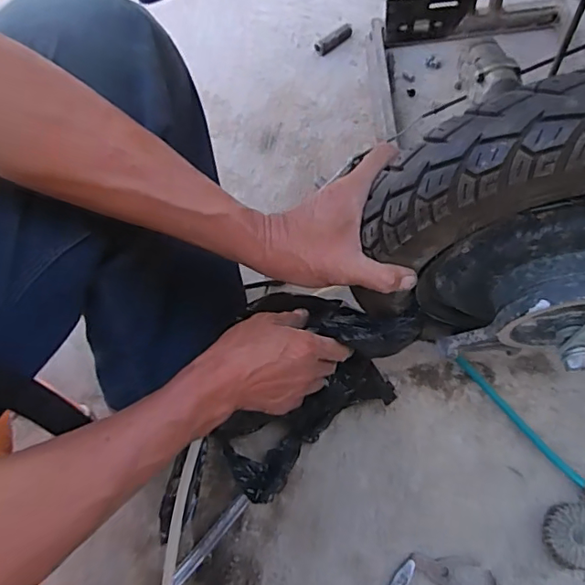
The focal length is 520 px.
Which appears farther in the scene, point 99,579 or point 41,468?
point 99,579

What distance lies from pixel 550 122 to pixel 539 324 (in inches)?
7.76

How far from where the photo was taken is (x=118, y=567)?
0.68 metres

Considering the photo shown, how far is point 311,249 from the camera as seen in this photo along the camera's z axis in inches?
16.81

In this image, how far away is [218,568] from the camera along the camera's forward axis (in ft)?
2.17

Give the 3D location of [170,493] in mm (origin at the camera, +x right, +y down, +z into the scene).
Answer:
(-135, 226, 594)

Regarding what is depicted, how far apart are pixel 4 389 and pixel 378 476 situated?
16.91 inches

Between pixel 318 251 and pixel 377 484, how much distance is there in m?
0.37

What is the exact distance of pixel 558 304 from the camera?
0.40 metres

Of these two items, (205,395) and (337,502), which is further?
(337,502)

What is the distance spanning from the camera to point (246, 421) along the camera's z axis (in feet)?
2.11

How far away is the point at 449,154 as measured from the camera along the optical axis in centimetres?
35.2

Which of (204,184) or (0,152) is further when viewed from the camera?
(204,184)

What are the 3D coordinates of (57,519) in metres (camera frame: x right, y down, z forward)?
(-0.151, 0.149, 0.352)

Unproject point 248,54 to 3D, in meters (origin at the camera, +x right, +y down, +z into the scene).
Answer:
(-0.081, -0.468, 1.097)

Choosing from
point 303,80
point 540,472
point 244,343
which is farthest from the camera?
point 303,80

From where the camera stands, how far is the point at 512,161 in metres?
0.33

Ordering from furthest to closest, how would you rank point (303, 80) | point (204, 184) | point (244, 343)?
point (303, 80) > point (244, 343) > point (204, 184)

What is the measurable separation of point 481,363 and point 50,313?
529 millimetres

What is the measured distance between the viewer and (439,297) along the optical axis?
1.753 ft

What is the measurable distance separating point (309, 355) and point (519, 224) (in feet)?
0.73

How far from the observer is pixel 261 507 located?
0.69 m

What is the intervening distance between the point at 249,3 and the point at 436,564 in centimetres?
112.0
